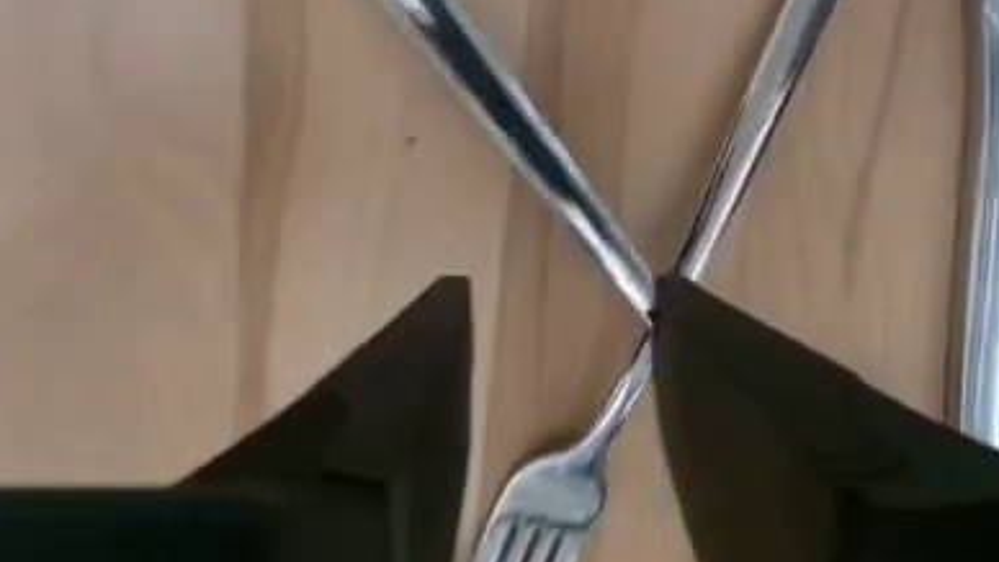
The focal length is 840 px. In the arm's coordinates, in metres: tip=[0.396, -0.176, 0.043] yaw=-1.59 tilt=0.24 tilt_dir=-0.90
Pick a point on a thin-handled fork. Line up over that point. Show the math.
Thin-handled fork: at (552, 501)
Going straight down, the gripper lands at: (504, 235)
Offset right in the image ≈ 0.010 m
Offset up in the image ≈ -0.055 m
Image right, in the arm's axes = (cos(yaw), sin(yaw)) = (cos(-1.59), sin(-1.59)) = (-0.019, -1.000)
Image up, in the arm's axes = (-sin(yaw), cos(yaw)) = (1.000, -0.019)
Move = offset right * image right + offset up * image up = 0.010 * (-0.019, -1.000) + (-0.055) * (1.000, -0.019) = (-0.055, -0.009) m
Goal = tip + move = (0.396, -0.176) + (-0.055, -0.009) = (0.341, -0.185) m
Length of the move = sqrt((-0.055)^2 + (-0.009)^2) = 0.056 m
Lined up to begin with (within 0.02 m)? 0.056 >= 0.02, so no
